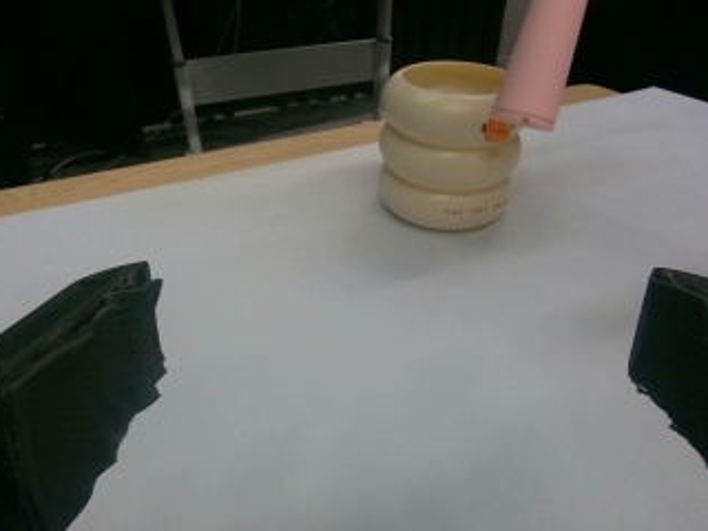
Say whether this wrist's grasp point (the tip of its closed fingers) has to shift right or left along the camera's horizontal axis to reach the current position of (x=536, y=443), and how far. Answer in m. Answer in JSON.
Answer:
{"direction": "right", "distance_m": 0.075}

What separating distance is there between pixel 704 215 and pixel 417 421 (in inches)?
12.29

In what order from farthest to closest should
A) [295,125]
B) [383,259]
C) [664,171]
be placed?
[295,125], [664,171], [383,259]

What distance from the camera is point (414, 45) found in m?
2.088

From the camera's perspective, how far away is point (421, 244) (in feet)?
1.124

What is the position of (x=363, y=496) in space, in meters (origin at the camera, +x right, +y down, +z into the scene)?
(0.004, 0.096, 0.198)

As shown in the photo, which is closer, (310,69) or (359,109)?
(310,69)

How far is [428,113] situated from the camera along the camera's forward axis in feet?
0.999

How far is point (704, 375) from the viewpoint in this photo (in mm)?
75

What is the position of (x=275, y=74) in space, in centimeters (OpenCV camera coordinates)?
(-28.2, -68.7, 171.9)

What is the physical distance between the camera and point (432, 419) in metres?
0.228

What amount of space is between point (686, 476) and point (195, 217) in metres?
0.336

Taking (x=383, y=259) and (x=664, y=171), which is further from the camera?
(x=664, y=171)

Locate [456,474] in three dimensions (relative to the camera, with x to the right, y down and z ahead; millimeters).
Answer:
(44, 90, 206)

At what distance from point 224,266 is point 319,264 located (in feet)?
0.208

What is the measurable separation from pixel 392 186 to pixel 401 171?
0.74 inches

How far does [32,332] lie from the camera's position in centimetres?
6.3

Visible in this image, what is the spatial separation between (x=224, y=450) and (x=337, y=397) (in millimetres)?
58

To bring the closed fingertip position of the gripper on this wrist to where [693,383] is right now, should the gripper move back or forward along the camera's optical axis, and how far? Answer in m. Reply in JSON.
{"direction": "back", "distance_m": 0.037}

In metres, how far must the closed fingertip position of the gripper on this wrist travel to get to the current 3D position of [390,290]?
0.190

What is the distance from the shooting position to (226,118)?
2.119 m

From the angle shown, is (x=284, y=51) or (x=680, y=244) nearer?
(x=680, y=244)

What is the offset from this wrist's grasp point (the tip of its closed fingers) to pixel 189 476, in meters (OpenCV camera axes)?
(-0.079, 0.083, 0.090)

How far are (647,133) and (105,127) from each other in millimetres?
1627

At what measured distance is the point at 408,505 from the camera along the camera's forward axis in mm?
195

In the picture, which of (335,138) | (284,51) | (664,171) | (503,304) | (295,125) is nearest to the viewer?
(503,304)

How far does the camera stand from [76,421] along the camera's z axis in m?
0.063
